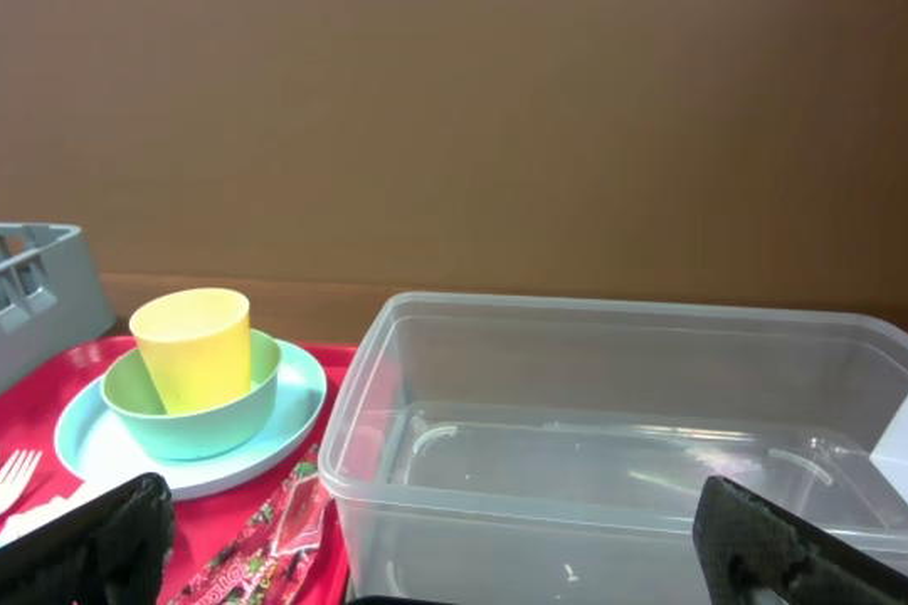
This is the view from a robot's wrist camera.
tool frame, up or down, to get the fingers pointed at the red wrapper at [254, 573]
Down
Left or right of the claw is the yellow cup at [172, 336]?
Left
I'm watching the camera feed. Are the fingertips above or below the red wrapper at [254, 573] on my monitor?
Above
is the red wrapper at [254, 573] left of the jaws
Yes
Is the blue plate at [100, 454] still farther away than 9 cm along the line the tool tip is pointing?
Yes
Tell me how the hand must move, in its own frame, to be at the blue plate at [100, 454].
22.4 cm left / 17.2 cm down / 21.3 cm forward
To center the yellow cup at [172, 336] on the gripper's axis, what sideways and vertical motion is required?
17.5 cm left / 10.0 cm down
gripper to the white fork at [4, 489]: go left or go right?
Left
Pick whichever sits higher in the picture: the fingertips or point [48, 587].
The fingertips
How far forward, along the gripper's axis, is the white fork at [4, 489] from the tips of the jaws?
About 18.0 cm
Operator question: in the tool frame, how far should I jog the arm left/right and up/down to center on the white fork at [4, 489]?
26.5 cm left / 17.3 cm down
